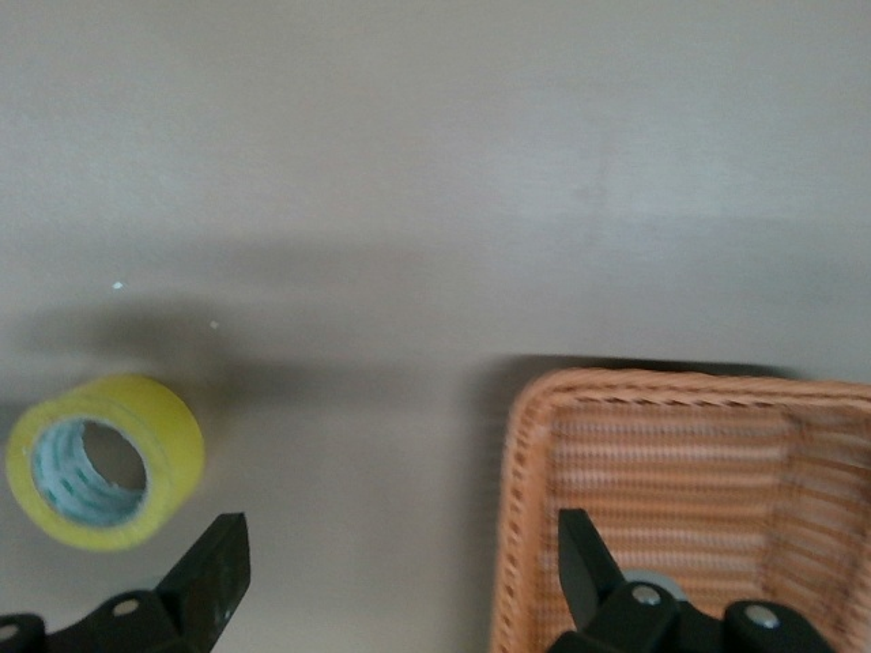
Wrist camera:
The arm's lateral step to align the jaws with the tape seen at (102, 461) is two hundred twenty-five millimetres to the left.
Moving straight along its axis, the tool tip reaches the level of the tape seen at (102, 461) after two hundred one millimetres.
